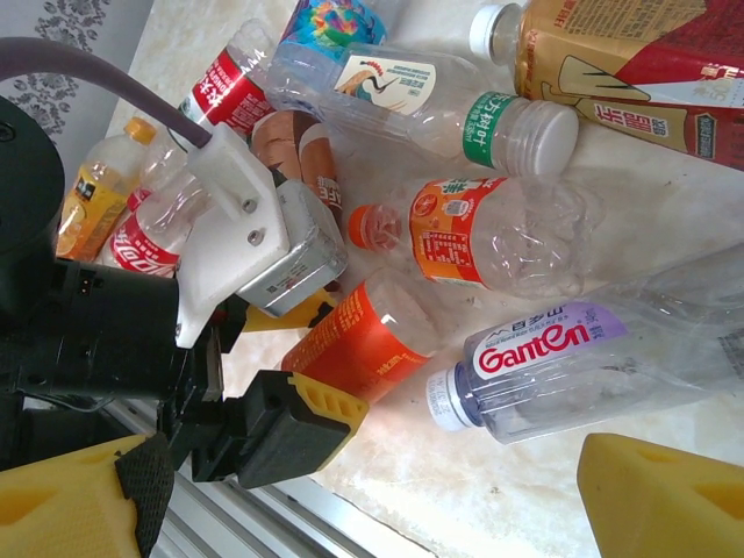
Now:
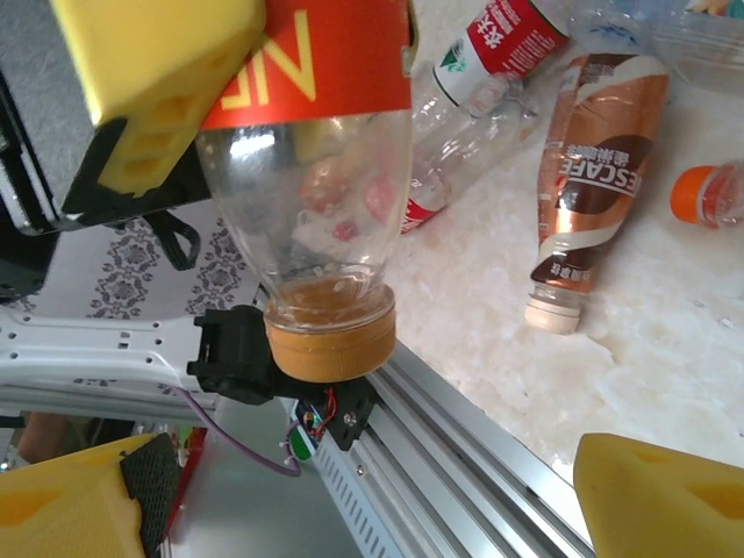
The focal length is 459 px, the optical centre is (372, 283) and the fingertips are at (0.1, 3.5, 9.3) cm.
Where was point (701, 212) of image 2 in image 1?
[364, 237]
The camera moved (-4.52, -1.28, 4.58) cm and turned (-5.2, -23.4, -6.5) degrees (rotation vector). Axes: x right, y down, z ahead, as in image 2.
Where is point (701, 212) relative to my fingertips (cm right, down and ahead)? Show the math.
Same point in image 1: (364, 237)
Lens distortion: small
Without the rotation = (364, 237) rotated by (5.2, 23.4, 6.5) degrees = (571, 199)
Disparity in x = 571 - 701 = -130 px
Pixels from centre = 571 - 372 = 199 px
Depth = (focal length * move right - pixels from centre * move ahead) / disparity = (459 * (-4.52) - 199 * 4.58) / (-130) = (-2074.68 - 911.42) / (-130) = -2986.1 / (-130) = 23.0 cm
Right of the camera: about 16.8 cm
Down from the camera: about -3.6 cm
From the fingertips = (right, down, depth) - fingertips = (16.8, -3.6, 23.0) - (0.1, 3.5, 9.3) = (16.7, -7.1, 13.7) cm
Would closing now pinch that exact spot? no
